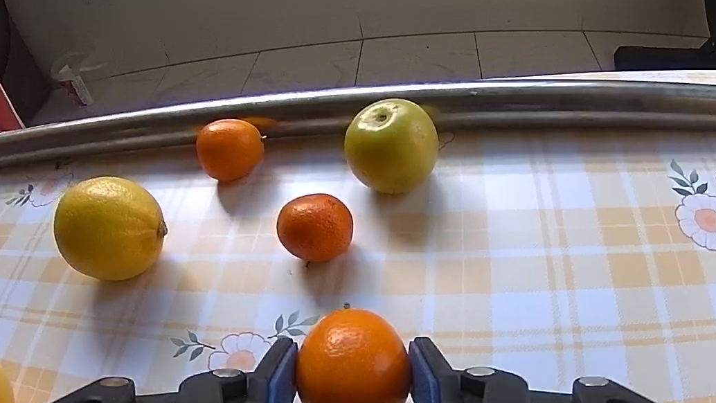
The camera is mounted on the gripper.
Tell me how far into the scene the green apple sits, measured from the camera. Use cm. 24.4 cm
Measured side to side, is the green apple larger than 3.4 cm? Yes
How far from the camera would you say the orange at (351, 366) is, in cm? 12.1 cm
From the yellow-green fruit at (109, 223), how far is the orange at (351, 366), in cm? 16.3 cm
Compute the depth of the yellow-green fruit at (109, 223) in camera coordinates. Use cm. 23.1 cm
